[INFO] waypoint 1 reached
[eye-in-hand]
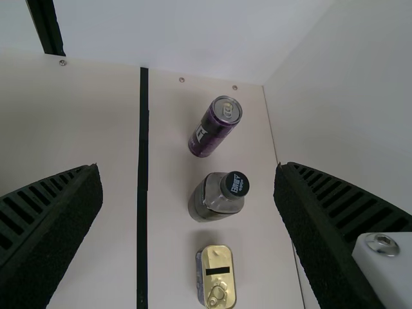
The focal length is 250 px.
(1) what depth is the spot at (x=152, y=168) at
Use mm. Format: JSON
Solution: {"answer_mm": 502}
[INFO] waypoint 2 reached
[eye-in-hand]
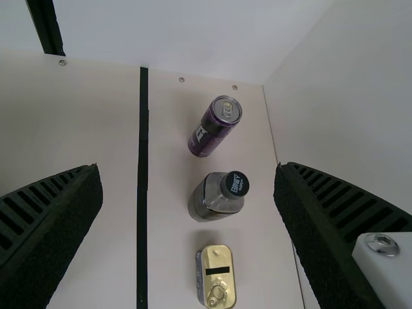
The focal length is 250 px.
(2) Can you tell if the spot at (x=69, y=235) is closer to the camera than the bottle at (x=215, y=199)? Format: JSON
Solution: {"answer": true}
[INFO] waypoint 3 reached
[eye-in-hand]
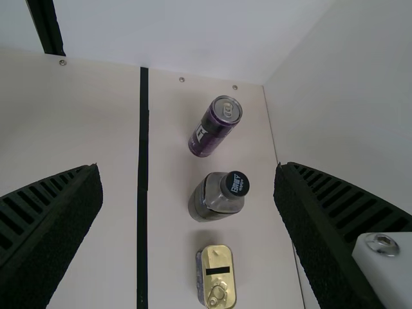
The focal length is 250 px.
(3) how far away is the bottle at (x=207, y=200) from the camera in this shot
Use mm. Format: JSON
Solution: {"answer_mm": 387}
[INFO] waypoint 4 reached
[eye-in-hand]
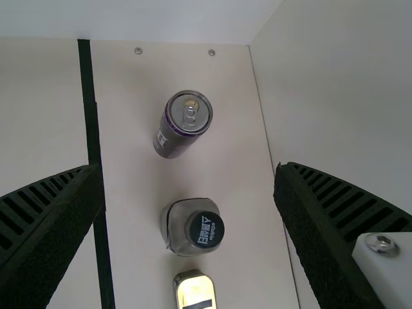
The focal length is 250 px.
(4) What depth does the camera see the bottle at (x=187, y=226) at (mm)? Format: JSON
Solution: {"answer_mm": 262}
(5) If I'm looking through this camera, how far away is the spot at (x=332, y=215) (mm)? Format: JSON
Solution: {"answer_mm": 80}
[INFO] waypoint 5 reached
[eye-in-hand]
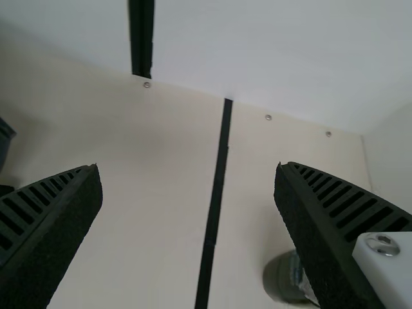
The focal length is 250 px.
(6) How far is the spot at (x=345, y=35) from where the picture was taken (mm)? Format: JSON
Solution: {"answer_mm": 379}
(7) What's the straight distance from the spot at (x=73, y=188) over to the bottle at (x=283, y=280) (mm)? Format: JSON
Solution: {"answer_mm": 303}
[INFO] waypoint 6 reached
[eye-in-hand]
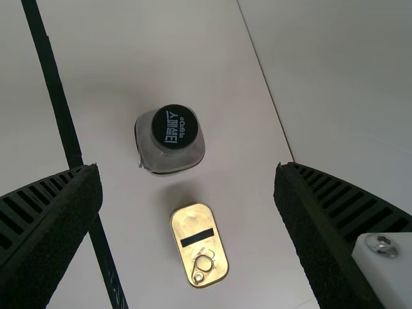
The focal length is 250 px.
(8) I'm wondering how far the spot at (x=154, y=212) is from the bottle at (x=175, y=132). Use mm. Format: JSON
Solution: {"answer_mm": 182}
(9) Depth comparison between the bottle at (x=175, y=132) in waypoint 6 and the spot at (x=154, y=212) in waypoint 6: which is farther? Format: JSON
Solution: {"answer": "spot at (x=154, y=212) in waypoint 6"}
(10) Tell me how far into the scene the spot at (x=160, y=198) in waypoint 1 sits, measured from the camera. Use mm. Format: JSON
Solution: {"answer_mm": 484}
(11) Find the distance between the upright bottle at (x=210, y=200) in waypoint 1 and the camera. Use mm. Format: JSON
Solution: {"answer_mm": 386}
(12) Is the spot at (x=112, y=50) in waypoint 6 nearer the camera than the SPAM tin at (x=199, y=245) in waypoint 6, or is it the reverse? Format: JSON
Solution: {"answer": "SPAM tin at (x=199, y=245) in waypoint 6"}
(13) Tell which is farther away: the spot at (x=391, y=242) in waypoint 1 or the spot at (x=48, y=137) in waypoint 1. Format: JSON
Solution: {"answer": "spot at (x=48, y=137) in waypoint 1"}
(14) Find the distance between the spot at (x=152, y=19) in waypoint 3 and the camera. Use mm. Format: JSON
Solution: {"answer_mm": 475}
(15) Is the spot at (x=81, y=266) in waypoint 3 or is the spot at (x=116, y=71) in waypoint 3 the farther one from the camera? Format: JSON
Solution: {"answer": "spot at (x=116, y=71) in waypoint 3"}
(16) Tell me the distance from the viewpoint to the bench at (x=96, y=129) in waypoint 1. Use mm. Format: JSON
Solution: {"answer_mm": 495}
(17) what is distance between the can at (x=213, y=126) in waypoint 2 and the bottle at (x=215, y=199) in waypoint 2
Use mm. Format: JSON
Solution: {"answer_mm": 125}
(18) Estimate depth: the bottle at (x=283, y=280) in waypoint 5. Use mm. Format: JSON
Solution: {"answer_mm": 315}
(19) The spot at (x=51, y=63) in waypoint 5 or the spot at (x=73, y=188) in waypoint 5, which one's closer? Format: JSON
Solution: {"answer": "spot at (x=73, y=188) in waypoint 5"}
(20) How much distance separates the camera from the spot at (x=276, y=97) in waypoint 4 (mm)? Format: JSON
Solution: {"answer_mm": 458}
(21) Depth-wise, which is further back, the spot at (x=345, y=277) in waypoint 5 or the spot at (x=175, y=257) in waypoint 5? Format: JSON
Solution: {"answer": "spot at (x=175, y=257) in waypoint 5"}
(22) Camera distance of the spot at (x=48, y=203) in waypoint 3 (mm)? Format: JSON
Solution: {"answer_mm": 84}
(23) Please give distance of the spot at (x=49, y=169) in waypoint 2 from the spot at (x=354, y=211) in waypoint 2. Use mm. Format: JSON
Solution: {"answer_mm": 487}
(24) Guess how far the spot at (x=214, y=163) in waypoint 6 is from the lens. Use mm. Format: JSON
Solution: {"answer_mm": 380}
